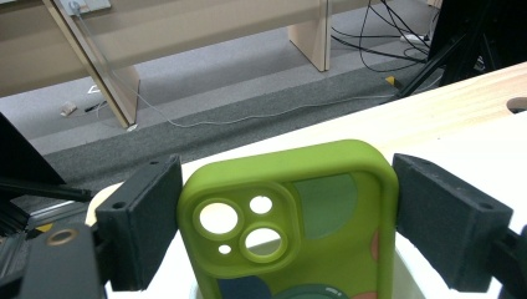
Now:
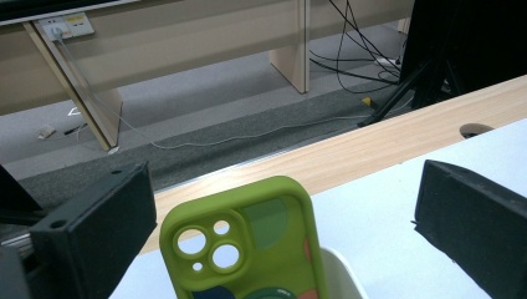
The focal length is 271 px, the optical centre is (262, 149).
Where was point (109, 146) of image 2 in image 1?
[128, 123]
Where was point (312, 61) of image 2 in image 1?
[333, 38]
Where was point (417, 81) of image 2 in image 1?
[447, 58]
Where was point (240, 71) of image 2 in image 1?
[258, 49]
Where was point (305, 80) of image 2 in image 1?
[325, 57]
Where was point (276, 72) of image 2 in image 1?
[295, 50]
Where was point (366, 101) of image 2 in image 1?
[389, 80]
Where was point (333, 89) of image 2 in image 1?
[355, 67]
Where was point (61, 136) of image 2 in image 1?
[82, 113]
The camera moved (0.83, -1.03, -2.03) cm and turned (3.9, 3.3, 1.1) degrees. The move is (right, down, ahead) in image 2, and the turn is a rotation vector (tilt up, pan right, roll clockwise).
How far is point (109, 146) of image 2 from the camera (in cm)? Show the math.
In image 1: (128, 123)
Lens distortion: small
With the camera's turn undone = (128, 123) rotated by (-3.9, -3.3, -1.1) degrees = (108, 144)
Disparity in y = 144 - 146 = -2 px, too small to triangulate
Estimated depth ≈ 149.7 cm
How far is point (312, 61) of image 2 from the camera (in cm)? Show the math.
In image 1: (333, 38)
Lens distortion: small
With the camera's turn undone = (333, 38) rotated by (-3.9, -3.3, -1.1) degrees = (313, 59)
Disparity in y = 59 - 61 = -2 px, too small to triangulate
Estimated depth ≈ 204.9 cm
